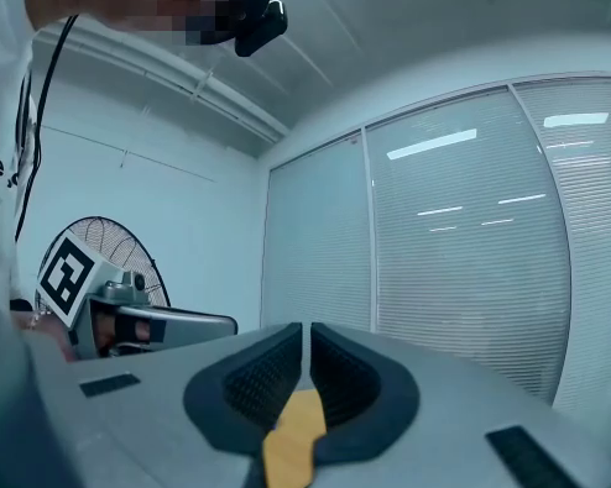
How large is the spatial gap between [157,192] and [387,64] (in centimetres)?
232.8

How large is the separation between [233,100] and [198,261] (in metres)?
1.50

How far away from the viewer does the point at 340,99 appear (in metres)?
1.46

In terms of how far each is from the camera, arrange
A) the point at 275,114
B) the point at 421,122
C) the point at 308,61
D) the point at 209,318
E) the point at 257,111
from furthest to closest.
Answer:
the point at 275,114, the point at 257,111, the point at 308,61, the point at 421,122, the point at 209,318

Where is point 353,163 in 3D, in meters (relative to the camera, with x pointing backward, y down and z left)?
(-1.312, -0.605, -0.363)

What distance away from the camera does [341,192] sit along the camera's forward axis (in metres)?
1.35

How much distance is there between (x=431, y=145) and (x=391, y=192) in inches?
15.89

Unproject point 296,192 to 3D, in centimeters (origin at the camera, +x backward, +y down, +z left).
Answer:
(-165.3, -47.2, 8.5)

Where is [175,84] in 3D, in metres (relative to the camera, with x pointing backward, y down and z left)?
(-1.075, -1.349, 1.129)

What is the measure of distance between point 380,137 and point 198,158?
5.522 feet

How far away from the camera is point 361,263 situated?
3.891 feet

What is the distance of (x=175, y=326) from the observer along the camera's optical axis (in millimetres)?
132

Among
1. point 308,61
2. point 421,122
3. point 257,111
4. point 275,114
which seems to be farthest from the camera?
point 275,114

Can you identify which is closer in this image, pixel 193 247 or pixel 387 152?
pixel 387 152

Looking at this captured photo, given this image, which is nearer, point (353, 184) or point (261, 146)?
point (353, 184)

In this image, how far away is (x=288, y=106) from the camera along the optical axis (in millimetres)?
1926

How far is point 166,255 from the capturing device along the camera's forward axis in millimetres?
1347

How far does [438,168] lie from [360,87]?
1.10 meters

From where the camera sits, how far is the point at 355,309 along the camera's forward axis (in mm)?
1166

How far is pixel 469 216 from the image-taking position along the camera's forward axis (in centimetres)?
80.4

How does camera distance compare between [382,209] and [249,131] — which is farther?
[249,131]

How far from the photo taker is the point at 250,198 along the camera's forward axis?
2017mm

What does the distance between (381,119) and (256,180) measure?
58.37 inches
